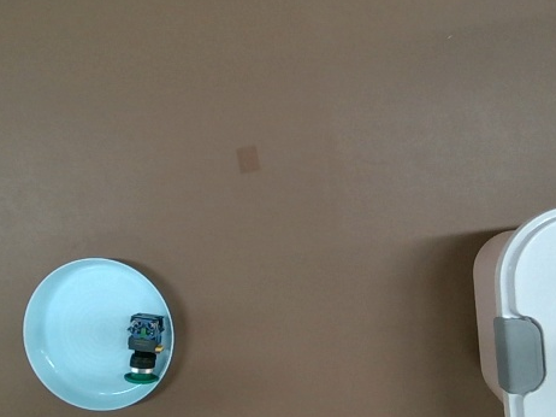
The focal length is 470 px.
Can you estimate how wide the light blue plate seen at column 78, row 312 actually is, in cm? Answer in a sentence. The true width of the light blue plate seen at column 78, row 312 is 18.5 cm.
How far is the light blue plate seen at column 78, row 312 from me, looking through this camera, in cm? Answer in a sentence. The depth of the light blue plate seen at column 78, row 312 is 56.9 cm.
